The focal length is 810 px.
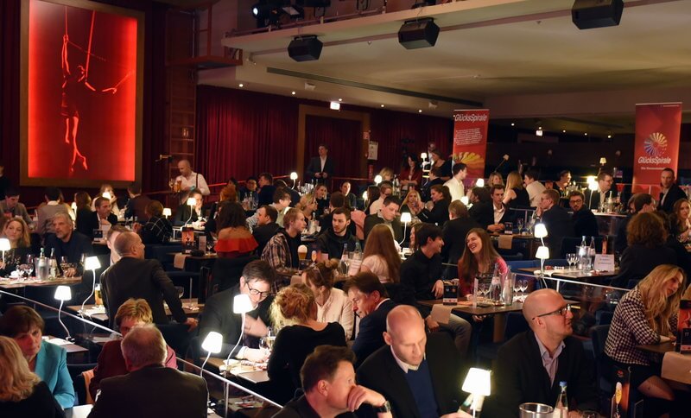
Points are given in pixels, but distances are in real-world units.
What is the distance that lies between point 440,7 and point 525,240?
3191mm

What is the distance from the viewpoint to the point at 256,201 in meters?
13.1

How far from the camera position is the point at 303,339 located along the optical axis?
13.8 feet

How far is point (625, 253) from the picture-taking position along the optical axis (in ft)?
22.8

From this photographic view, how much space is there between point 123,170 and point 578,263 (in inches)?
408

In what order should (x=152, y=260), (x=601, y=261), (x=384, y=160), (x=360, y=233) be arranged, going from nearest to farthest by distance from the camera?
(x=152, y=260) < (x=601, y=261) < (x=360, y=233) < (x=384, y=160)

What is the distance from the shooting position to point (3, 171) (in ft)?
46.3

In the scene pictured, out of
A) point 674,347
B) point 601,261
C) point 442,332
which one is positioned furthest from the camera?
point 601,261

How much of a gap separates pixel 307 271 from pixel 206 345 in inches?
53.0

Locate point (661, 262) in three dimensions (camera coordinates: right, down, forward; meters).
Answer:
(2.66, 0.45, 6.84)

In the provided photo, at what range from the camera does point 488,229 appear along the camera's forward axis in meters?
10.2

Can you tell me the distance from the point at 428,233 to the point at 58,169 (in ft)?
34.7

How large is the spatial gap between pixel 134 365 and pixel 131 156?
13.3 m

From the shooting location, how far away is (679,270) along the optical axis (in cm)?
486

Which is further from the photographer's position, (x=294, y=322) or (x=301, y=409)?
(x=294, y=322)

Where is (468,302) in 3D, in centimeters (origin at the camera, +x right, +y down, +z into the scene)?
(95, 73, 630)

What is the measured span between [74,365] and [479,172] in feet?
41.2

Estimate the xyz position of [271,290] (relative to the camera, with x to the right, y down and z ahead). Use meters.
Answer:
(-0.48, 0.53, 5.31)

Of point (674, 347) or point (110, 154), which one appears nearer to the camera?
point (674, 347)

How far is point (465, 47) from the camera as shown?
12.6 metres

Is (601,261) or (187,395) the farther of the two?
(601,261)

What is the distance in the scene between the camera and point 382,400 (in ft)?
10.1

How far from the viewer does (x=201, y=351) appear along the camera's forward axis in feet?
15.8
